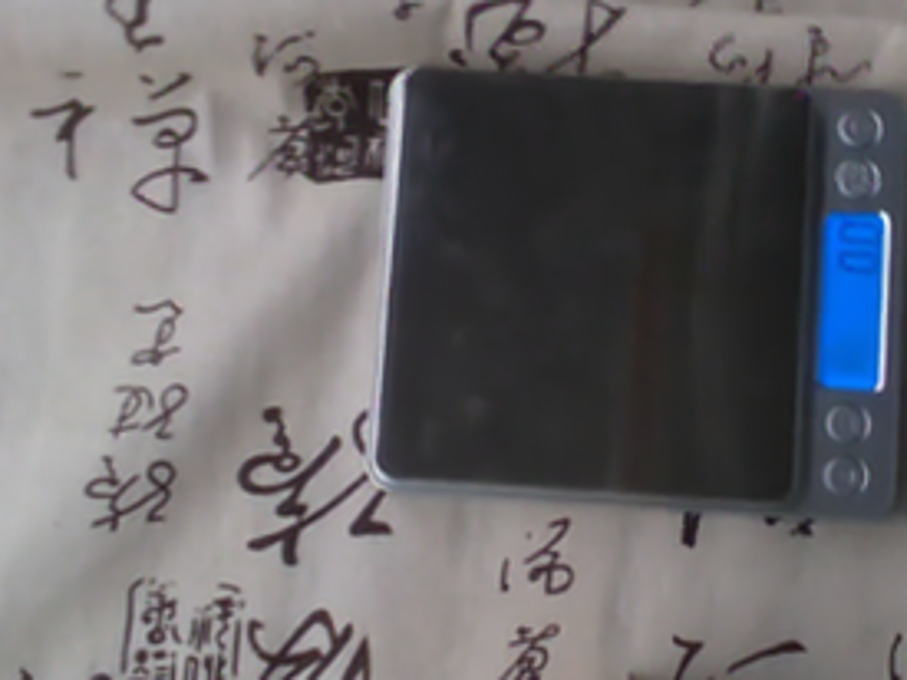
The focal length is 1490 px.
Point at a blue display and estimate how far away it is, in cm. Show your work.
Pixel: (852, 229)
Edge pixels: (849, 387), (855, 212)
Size in the image = sqrt((855 - 849)^2 + (387 - 212)^2) = 175 px
Physical size: about 4.2 cm
Depth = focal length * physical size / size in the image = 1490 * 4.2 / 175 = 35.8 cm
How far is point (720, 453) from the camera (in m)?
0.348
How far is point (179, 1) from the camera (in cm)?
34.6
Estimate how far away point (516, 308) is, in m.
0.351
